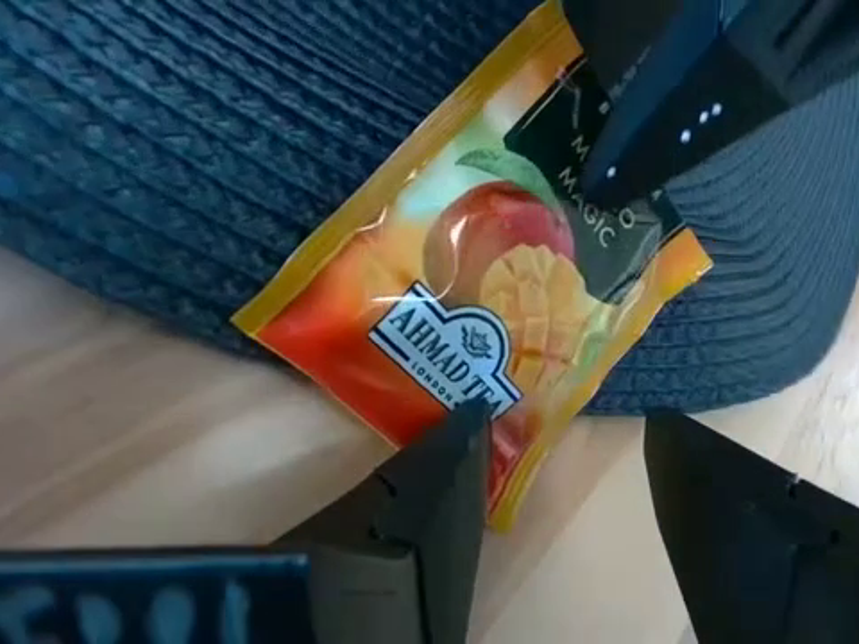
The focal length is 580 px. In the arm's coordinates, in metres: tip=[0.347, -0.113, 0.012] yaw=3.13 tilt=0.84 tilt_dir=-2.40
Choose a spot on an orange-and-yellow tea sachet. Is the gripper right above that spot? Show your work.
Orange-and-yellow tea sachet: at (476, 305)
Where the gripper would land: (570, 428)
Offset right in the image ≈ -0.024 m
Offset up in the image ≈ 0.020 m
Image right, in the arm's axes = (cos(yaw), sin(yaw)) = (cos(3.13), sin(3.13)) = (-1.000, 0.012)
Image up, in the arm's axes = (-sin(yaw), cos(yaw)) = (-0.012, -1.000)
Move = offset right × image right + offset up × image up = -0.024 × (-1.000, 0.012) + 0.020 × (-0.012, -1.000) = (0.024, -0.020) m
Goal = tip + move = (0.347, -0.113) + (0.024, -0.020) = (0.371, -0.133) m
Length of the move = √(0.024² + (-0.020)²) = 0.031 m
Lined up (within 0.02 m)? 0.031 ≥ 0.02, so no
